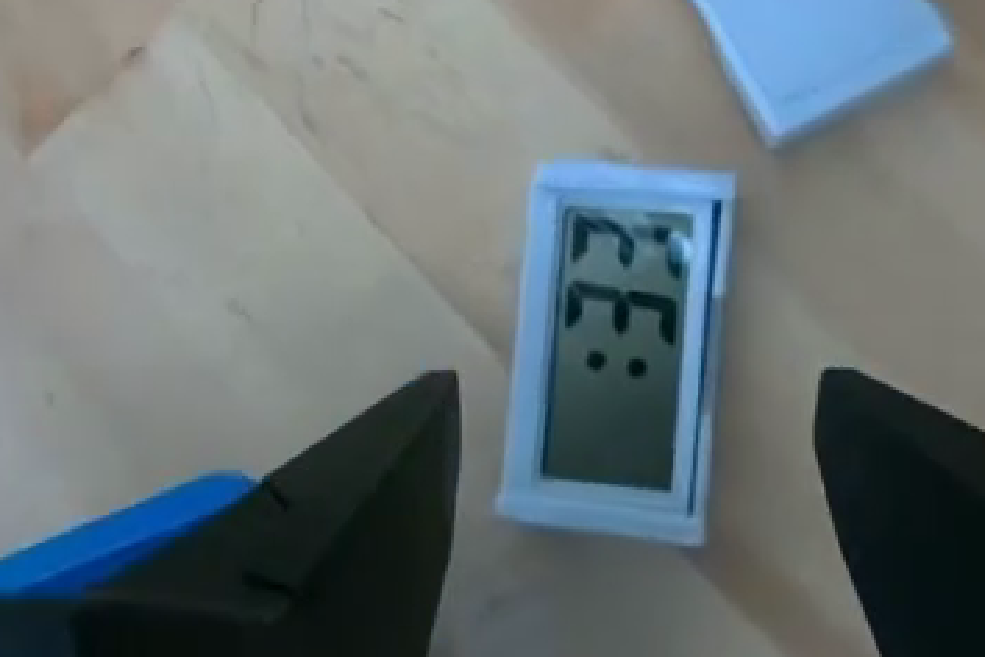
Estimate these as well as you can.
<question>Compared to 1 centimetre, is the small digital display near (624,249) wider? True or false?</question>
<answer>true</answer>
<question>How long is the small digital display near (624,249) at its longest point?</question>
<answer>About 4.6 centimetres.</answer>
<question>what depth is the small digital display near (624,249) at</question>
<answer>Roughly 15.3 centimetres.</answer>
